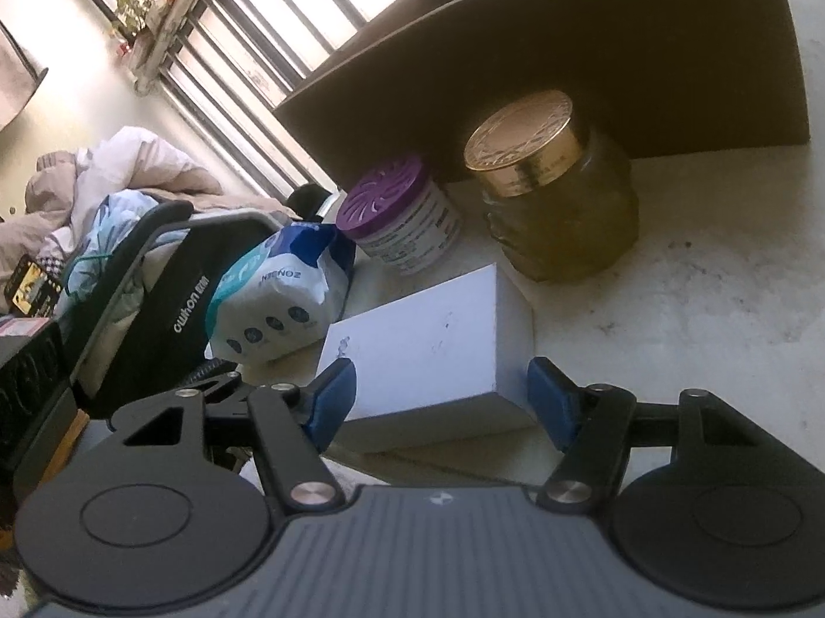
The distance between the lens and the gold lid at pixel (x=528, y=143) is 6.4 inches.
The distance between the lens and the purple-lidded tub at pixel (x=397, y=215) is 9.6 inches.
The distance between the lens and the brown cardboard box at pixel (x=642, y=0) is 5.7 inches.
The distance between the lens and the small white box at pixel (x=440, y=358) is 5.6 inches.
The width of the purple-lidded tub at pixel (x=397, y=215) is 2.3 inches.
